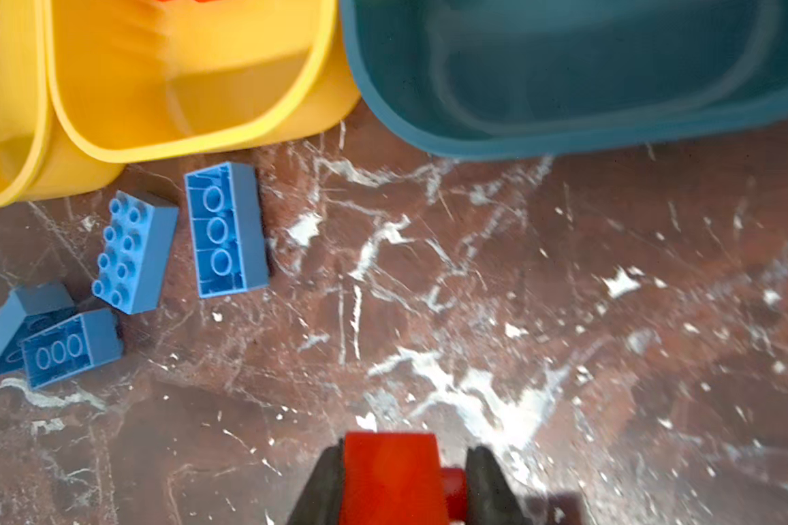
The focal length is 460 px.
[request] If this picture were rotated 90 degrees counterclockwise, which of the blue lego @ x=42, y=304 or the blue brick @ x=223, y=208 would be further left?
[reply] The blue brick.
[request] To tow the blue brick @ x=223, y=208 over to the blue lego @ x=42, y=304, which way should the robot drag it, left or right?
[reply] Left.
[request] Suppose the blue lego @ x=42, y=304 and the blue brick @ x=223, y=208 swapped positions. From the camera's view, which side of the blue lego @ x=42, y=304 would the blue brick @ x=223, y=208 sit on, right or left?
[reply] Left.
